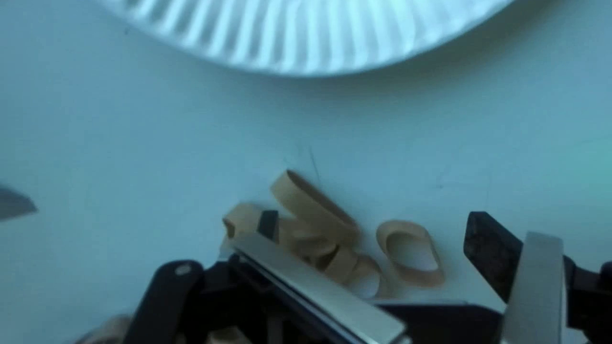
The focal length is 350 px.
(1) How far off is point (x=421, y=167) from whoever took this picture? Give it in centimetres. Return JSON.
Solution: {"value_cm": 18}
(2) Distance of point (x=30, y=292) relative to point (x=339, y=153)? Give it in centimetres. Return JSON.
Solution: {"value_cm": 23}
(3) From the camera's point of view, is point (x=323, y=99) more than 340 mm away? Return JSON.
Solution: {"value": false}
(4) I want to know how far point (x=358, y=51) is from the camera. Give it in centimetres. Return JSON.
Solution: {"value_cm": 14}
